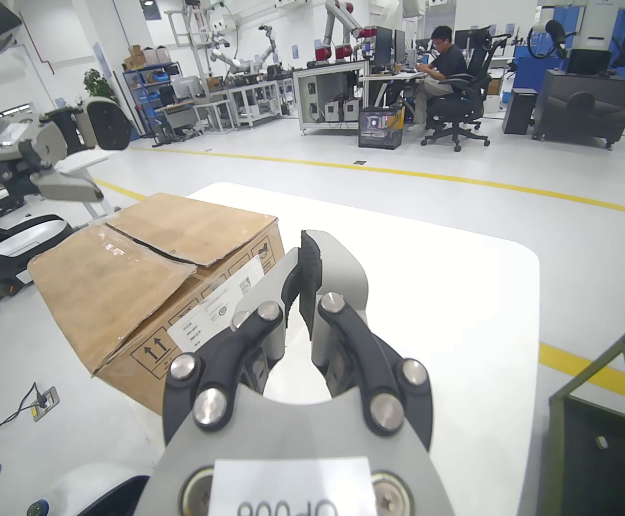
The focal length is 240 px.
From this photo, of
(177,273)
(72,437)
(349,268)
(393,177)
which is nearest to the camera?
(349,268)

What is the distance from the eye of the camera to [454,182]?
189.0 centimetres

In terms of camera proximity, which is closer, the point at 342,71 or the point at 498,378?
the point at 498,378

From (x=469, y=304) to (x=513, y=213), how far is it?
65.62 inches

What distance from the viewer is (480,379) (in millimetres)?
267

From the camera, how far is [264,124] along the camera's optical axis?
4707 millimetres

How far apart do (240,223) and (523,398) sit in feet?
1.312

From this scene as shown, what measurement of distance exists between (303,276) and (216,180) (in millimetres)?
2833

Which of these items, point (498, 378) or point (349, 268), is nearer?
point (349, 268)

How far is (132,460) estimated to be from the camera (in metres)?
0.748

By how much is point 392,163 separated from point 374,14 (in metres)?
4.710

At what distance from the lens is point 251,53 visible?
5518mm

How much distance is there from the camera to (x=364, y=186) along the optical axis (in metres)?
2.035

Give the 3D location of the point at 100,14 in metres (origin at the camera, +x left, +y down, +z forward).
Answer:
(3.760, -4.473, 3.858)

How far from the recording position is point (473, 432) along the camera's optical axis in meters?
0.230

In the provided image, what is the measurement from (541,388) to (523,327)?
0.768 m

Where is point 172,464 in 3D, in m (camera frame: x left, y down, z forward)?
(0.030, 0.049, 0.051)

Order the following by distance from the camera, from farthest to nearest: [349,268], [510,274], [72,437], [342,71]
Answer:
[342,71], [72,437], [510,274], [349,268]

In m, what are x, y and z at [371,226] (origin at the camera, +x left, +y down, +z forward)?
(-0.161, -0.056, 0.537)

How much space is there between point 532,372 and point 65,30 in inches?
330.47

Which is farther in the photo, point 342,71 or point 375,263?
point 342,71

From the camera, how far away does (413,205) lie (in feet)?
5.615

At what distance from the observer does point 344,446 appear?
5.4cm
